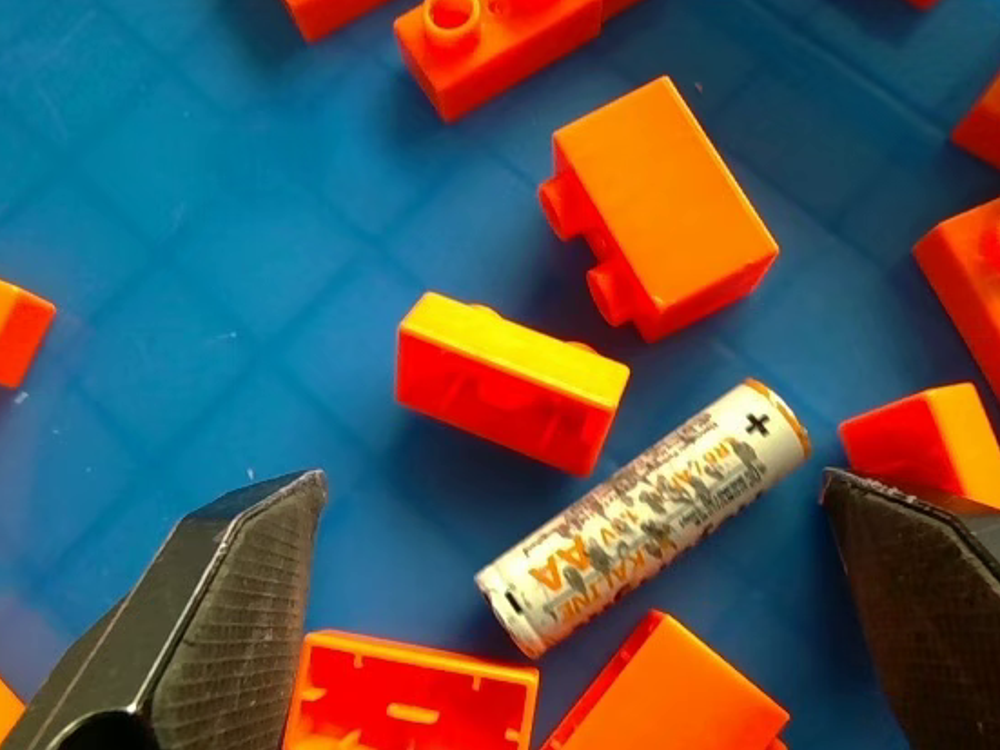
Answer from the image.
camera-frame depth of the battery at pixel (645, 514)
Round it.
It's 0.10m away.
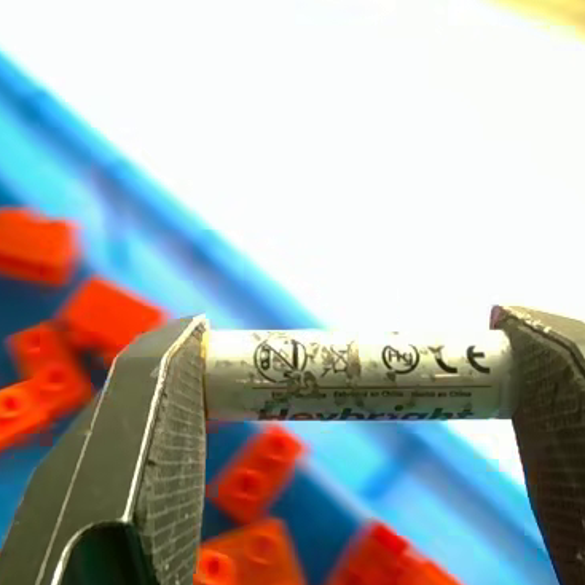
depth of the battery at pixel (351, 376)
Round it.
It's 0.09m away.
